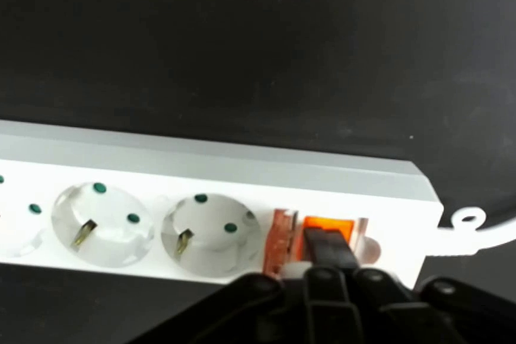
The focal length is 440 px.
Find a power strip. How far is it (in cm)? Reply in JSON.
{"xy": [50, 175], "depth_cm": 16.0}
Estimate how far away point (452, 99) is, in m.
0.178
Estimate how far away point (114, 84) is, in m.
0.179
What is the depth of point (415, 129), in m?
0.185
